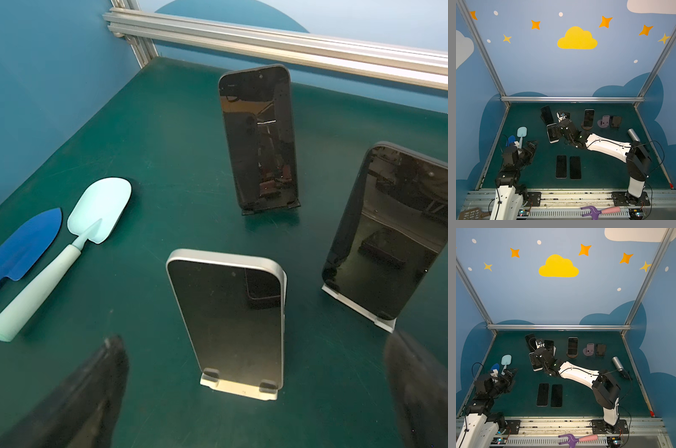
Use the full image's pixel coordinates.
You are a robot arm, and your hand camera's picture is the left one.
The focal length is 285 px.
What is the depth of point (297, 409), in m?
0.244
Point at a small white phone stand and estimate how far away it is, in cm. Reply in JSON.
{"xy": [240, 387], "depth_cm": 24.7}
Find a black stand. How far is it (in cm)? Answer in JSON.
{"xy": [271, 208], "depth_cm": 34.0}
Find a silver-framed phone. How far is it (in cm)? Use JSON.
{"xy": [229, 316], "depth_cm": 18.9}
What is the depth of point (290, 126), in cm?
29.7
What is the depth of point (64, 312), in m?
0.316
